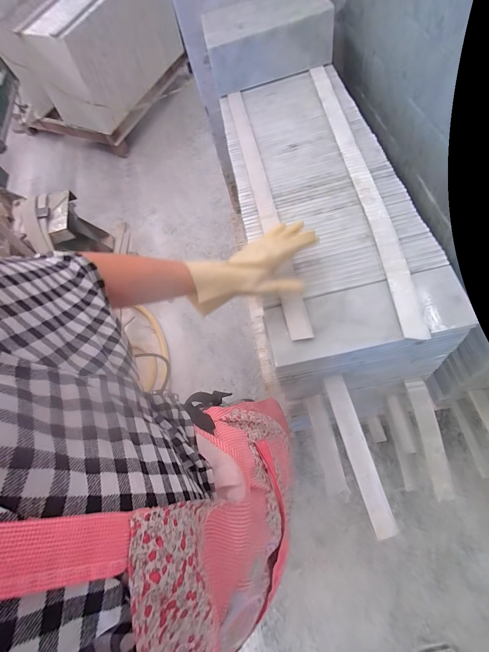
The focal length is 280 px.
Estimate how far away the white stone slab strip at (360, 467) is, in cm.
47.4
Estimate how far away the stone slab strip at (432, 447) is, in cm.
55.7
